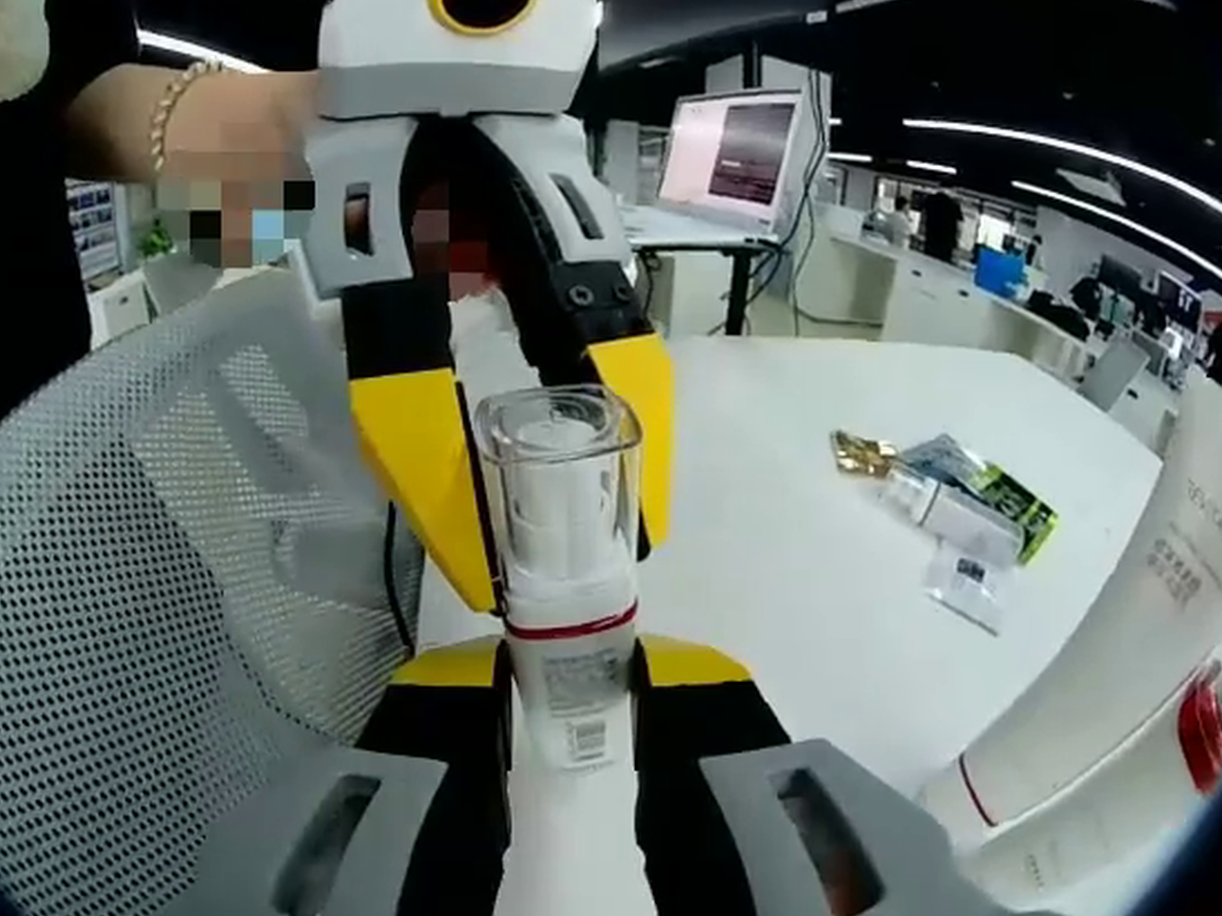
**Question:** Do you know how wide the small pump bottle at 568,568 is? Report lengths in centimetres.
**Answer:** 2.7 centimetres

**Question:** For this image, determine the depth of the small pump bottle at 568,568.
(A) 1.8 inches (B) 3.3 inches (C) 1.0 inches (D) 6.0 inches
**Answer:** B

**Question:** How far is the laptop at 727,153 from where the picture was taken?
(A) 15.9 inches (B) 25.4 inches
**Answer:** B

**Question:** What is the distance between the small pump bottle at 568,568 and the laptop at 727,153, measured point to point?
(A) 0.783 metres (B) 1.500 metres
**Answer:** A

